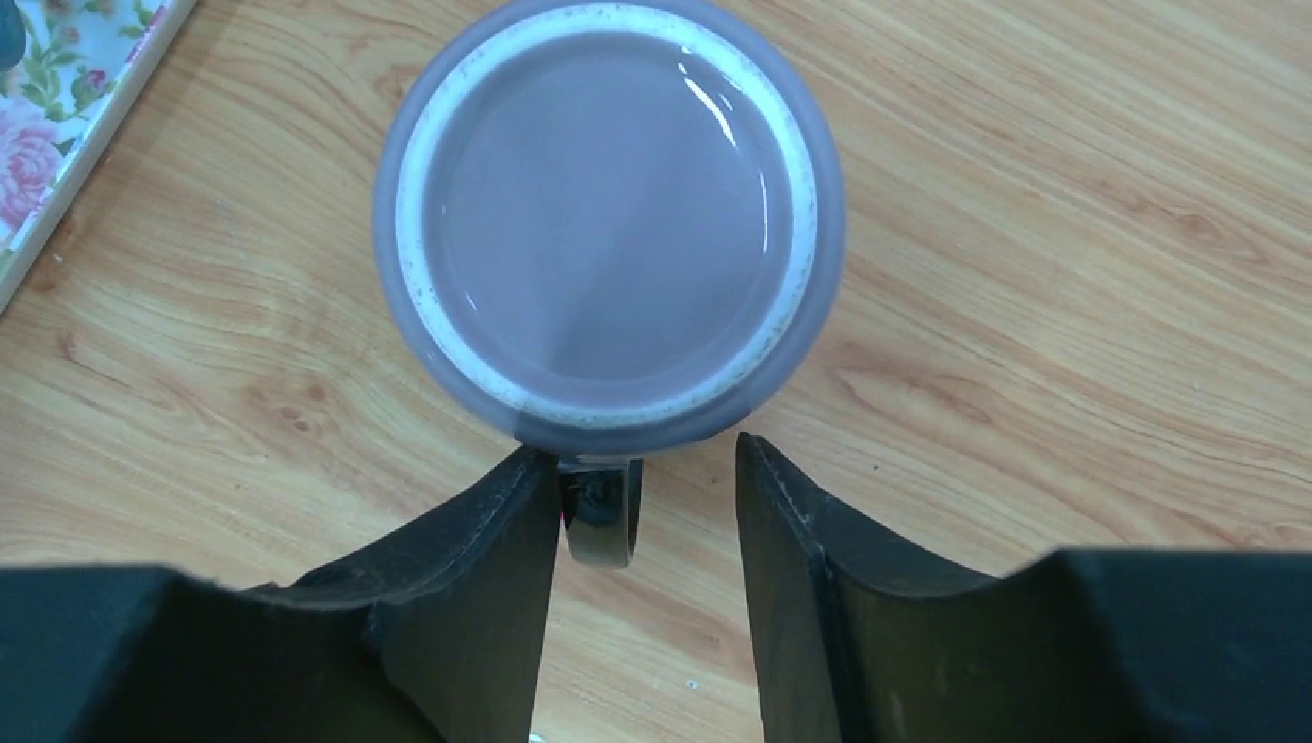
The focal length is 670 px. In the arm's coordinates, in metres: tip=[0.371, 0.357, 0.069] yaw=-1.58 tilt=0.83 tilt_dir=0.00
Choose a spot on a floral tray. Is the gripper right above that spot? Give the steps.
Floral tray: pixel (98, 39)
Where the gripper would land: (622, 448)
Error right in the picture ≈ -0.153 m
Error up in the picture ≈ 0.112 m
Picture right, in the arm's axes = (cos(yaw), sin(yaw)) = (cos(-1.58), sin(-1.58)) = (-0.009, -1.000)
Picture up, in the arm's axes = (-sin(yaw), cos(yaw)) = (1.000, -0.009)
Move = error right × picture right + error up × picture up = -0.153 × (-0.009, -1.000) + 0.112 × (1.000, -0.009) = (0.113, 0.152) m
New position = tip + move = (0.371, 0.357) + (0.113, 0.152) = (0.484, 0.509) m
Distance to move = √(0.113² + 0.152²) = 0.189 m
Lined up (within 0.02 m)? 0.189 ≥ 0.02, so no
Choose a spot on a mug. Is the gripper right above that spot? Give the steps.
Mug: pixel (608, 189)
Where the gripper would land: (622, 448)
Error right in the picture ≈ 0.000 m
Error up in the picture ≈ 0.049 m
Picture right, in the arm's axes = (cos(yaw), sin(yaw)) = (cos(-1.58), sin(-1.58)) = (-0.009, -1.000)
Picture up, in the arm's axes = (-sin(yaw), cos(yaw)) = (1.000, -0.009)
Move = error right × picture right + error up × picture up = 0.000 × (-0.009, -1.000) + 0.049 × (1.000, -0.009) = (0.049, 0.000) m
New position = tip + move = (0.371, 0.357) + (0.049, 0.000) = (0.420, 0.357) m
Distance to move = √(0.049² + 0.000²) = 0.049 m
Lined up (within 0.02 m)? 0.049 ≥ 0.02, so no
